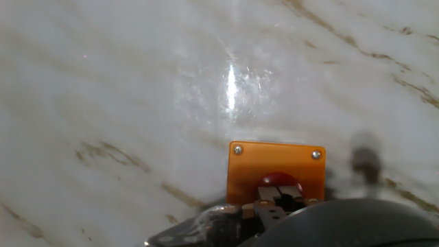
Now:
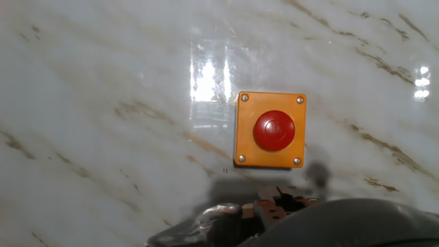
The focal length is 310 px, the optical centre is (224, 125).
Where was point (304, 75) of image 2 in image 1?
[323, 111]
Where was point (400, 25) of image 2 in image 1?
out of view
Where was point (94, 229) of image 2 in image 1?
out of view
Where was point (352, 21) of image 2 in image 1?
[389, 39]
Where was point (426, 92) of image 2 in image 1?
out of view
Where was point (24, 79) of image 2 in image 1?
out of view
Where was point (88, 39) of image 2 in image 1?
[44, 62]
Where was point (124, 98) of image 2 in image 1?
[88, 138]
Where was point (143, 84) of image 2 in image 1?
[112, 120]
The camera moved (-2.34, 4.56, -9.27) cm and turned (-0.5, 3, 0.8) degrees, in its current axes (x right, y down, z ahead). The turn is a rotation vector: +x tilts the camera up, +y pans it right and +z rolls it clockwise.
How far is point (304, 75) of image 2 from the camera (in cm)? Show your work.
Same point in image 1: (323, 111)
Lens distortion: small
Corrected for the turn = (323, 111) rotated by (0.5, -3, -0.8) degrees = (305, 107)
Parallax in y = 107 − 75 = 32 px
Pixels from centre = 107 − 125 = -18 px
Depth = (focal length × move down − pixels from centre × move ahead) / parallax = (310 × 4.56 − (-18) × (-9.27)) / 32 = (1413.6 − 166.86) / 32 = 1246.74 / 32 = 39.0 cm
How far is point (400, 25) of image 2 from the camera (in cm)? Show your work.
Same point in image 1: out of view, so can't triangulate
Estimated depth ≈ 39.4 cm
